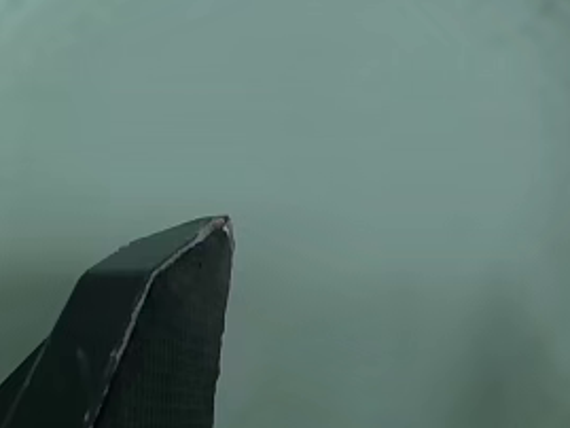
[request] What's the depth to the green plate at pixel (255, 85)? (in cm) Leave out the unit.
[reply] 19.0
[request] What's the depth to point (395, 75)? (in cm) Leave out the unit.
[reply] 18.7
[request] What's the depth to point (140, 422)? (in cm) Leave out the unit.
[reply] 7.4
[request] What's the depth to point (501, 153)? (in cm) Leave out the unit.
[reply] 16.9
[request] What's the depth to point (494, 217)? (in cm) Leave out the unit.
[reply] 16.0
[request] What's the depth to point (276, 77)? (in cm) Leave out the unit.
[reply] 19.1
